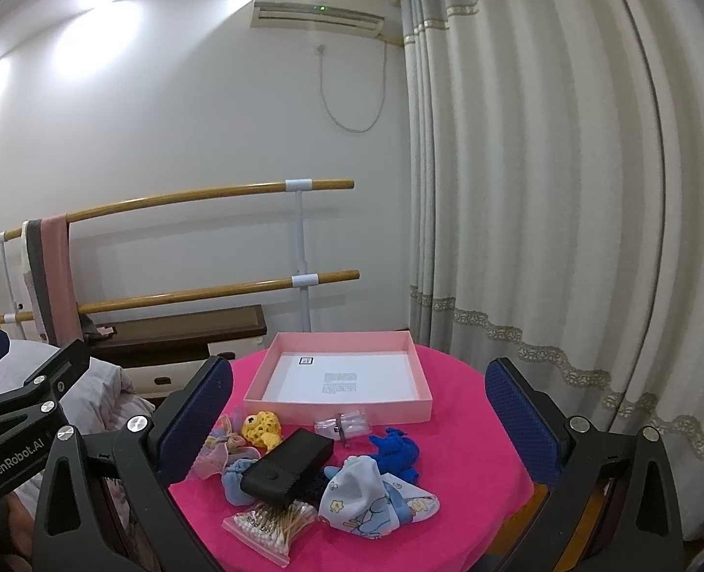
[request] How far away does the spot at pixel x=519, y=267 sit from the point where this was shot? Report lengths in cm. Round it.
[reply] Roughly 118 cm from the viewpoint.
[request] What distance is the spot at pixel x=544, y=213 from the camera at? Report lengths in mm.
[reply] Around 929 mm.
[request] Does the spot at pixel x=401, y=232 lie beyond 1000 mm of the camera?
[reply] yes
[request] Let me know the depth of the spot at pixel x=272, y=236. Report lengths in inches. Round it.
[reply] That's 67 in.
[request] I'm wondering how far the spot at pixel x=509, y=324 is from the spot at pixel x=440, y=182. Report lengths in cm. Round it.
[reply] I get 81 cm.
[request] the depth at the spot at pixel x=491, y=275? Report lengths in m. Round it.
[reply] 1.30 m, roughly.
